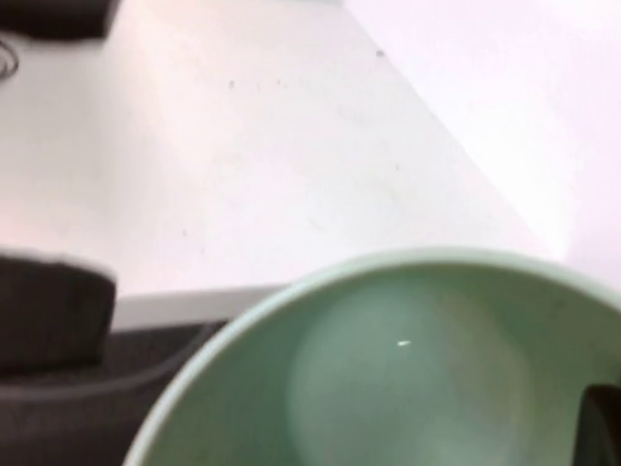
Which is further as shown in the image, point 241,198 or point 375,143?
point 375,143

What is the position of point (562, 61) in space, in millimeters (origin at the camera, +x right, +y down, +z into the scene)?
(152, -104, 457)

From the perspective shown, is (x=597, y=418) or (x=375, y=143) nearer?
(x=597, y=418)

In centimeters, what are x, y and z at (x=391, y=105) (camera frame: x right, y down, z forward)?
(6.4, -10.0, 59.4)

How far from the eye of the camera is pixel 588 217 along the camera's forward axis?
0.447 meters

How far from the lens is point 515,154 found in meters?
0.503

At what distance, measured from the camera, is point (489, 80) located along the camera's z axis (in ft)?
1.711

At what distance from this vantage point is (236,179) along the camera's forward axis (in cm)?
48.1

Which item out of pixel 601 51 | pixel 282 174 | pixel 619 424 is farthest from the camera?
pixel 282 174

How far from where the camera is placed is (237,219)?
0.450 metres

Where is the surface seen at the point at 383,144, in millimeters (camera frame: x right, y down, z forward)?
(52, -64, 545)

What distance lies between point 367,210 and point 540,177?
0.368 feet

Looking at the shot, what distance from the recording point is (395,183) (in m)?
0.508

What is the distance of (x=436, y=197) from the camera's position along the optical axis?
1.655 ft

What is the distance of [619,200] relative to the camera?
0.424 metres

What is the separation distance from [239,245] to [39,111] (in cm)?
17.0

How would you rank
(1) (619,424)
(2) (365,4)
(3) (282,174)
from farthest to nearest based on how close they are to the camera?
(2) (365,4), (3) (282,174), (1) (619,424)

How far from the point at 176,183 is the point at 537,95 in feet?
0.763

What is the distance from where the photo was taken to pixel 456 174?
530 mm

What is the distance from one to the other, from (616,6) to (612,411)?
0.368m

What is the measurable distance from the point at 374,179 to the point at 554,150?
11.6 centimetres

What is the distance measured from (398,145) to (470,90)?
6.4 cm
